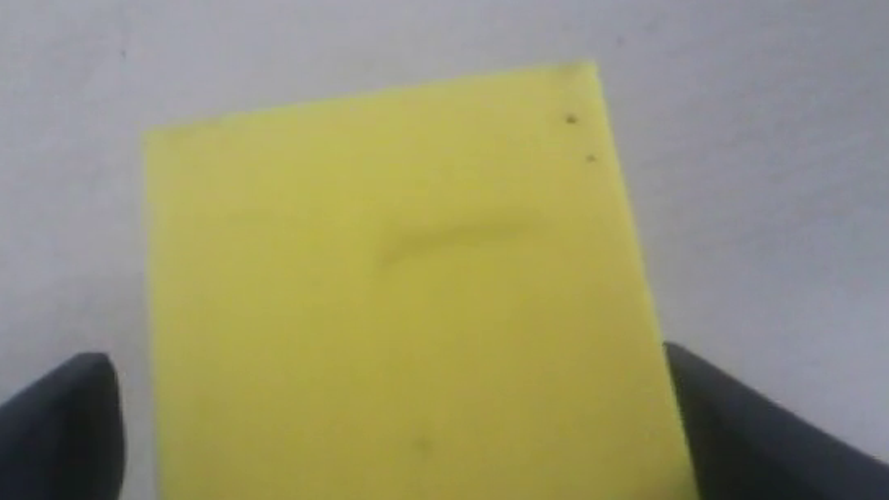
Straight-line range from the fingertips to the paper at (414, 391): 0.028m.
